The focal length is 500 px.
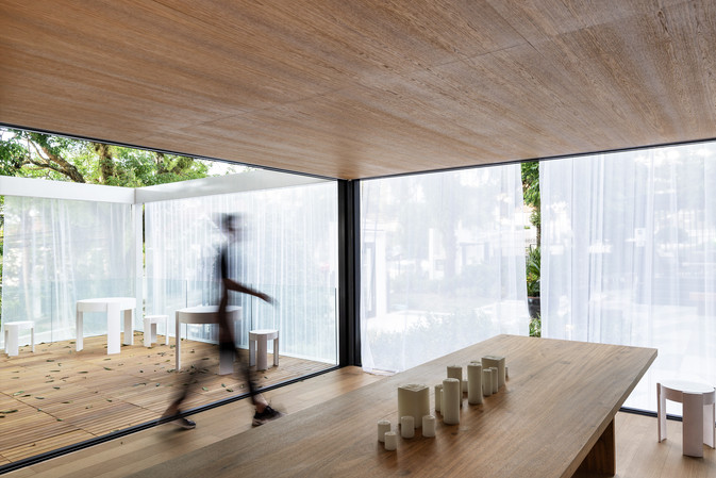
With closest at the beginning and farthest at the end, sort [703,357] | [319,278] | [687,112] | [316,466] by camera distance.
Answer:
[316,466], [687,112], [703,357], [319,278]

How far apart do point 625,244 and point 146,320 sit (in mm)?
5886

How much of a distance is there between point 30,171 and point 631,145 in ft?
36.3

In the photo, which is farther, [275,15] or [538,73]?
[538,73]

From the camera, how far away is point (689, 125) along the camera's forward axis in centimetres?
326

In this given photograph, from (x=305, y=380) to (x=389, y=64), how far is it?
403 cm

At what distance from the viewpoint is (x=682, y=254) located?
3.89 m

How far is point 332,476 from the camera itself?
4.80 feet

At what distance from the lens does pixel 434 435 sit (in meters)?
1.77

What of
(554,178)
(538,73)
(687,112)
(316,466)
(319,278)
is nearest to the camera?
(316,466)

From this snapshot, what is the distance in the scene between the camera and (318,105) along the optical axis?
274 cm

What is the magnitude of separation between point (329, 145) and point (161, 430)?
8.39 ft

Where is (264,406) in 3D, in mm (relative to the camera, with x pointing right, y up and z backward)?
(-805, -1438, -4349)

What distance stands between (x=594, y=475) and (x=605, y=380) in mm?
1026

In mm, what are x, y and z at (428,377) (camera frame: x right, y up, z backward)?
(357, -702, -2533)

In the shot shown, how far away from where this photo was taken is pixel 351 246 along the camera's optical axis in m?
5.93

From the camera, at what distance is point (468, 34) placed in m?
1.81

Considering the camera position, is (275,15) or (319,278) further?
(319,278)

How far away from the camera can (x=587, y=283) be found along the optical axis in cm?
431

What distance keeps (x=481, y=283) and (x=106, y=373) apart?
4146 mm

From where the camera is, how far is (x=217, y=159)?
14.3ft

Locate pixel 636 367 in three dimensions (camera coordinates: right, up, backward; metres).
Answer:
(1.52, -0.70, -2.69)

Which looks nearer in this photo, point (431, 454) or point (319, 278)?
point (431, 454)
